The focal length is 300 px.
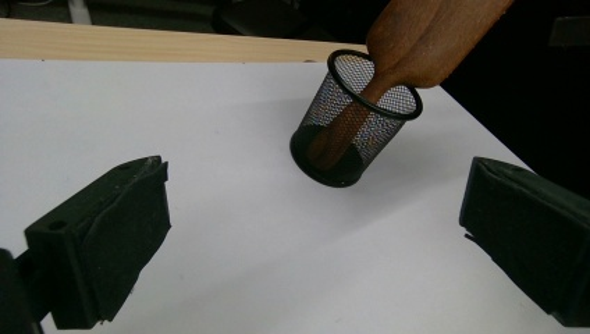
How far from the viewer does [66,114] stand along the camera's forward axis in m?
0.238

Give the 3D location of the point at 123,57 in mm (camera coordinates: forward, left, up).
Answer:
(338, 194, 124)

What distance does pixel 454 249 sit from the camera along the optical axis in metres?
0.304

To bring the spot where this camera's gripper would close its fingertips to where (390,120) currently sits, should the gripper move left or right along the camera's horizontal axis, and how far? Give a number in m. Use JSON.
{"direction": "right", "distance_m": 0.064}

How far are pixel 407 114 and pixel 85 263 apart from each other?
0.747 ft

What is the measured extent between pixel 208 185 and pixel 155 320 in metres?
0.103

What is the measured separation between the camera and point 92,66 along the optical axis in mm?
284

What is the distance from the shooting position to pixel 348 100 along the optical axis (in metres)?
0.233

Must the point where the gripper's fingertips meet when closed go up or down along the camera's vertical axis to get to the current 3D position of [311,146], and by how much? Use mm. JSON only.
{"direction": "up", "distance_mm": 27}

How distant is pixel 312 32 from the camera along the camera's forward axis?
0.909 meters

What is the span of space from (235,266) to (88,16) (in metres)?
1.536

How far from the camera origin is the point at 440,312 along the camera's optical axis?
9.80 inches

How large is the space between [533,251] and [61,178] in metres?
0.253

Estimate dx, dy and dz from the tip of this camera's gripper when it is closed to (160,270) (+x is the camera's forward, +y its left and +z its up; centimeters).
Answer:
(7.7, 9.5, -5.8)

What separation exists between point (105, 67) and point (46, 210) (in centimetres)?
16.3

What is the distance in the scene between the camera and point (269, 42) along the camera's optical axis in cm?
48.5

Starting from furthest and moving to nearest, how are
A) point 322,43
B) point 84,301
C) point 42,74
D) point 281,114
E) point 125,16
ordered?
point 125,16 → point 322,43 → point 281,114 → point 42,74 → point 84,301

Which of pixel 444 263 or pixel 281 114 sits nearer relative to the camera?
pixel 444 263

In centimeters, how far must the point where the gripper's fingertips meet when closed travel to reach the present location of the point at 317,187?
17.7

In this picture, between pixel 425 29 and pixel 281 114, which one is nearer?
pixel 425 29

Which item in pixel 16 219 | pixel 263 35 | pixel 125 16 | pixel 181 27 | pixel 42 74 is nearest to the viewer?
pixel 16 219

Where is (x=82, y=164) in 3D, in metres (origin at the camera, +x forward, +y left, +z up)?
(0.216, 0.153, 0.002)

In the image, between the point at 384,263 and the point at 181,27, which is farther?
the point at 181,27

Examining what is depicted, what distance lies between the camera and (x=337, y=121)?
9.84 inches

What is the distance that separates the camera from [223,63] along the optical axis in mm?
365

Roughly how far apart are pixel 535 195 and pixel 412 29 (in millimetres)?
234

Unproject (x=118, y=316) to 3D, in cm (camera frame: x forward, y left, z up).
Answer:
(16.8, 9.9, -8.4)
